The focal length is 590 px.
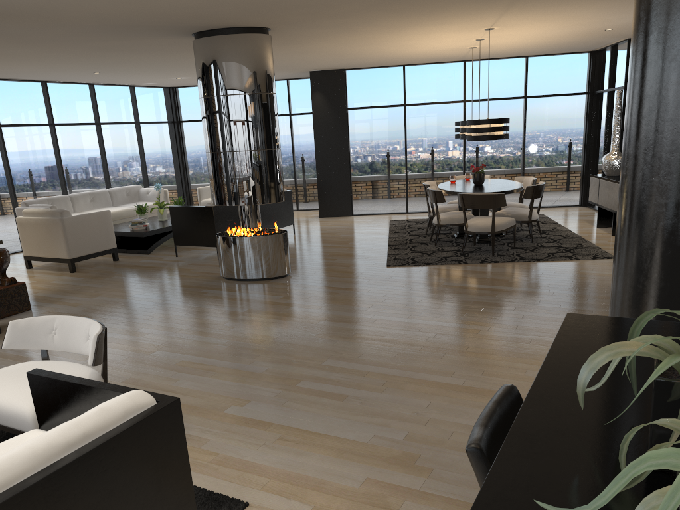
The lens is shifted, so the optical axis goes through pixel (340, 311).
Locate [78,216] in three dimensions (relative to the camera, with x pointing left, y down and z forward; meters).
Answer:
(3.55, -1.28, 7.97)

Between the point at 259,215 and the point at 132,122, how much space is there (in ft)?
20.5

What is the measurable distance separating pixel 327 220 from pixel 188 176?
3826 millimetres

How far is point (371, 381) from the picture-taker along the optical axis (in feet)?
13.1

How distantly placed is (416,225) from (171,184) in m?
5.85

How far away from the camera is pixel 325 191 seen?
38.0 feet

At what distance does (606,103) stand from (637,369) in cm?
1002

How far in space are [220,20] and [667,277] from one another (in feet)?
16.2

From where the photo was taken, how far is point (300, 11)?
5.54 metres

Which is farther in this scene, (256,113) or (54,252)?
(54,252)

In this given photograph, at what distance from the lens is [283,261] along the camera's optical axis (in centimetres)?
695

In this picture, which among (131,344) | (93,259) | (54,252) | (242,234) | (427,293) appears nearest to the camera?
(131,344)

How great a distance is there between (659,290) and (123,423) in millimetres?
2204

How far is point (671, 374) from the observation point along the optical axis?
103cm

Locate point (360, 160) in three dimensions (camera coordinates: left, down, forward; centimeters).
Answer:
(-40, -294, 1143)

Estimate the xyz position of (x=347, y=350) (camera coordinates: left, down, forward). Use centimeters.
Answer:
(-6, 31, 456)

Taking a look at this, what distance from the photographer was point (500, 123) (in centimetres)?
731

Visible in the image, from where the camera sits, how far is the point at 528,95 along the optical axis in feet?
35.3

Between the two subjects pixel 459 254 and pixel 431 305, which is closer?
pixel 431 305

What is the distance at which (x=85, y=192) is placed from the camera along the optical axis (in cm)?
1057

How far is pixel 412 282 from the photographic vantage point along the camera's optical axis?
645 centimetres

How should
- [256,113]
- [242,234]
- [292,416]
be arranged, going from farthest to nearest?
[242,234], [256,113], [292,416]

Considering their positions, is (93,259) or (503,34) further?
(93,259)
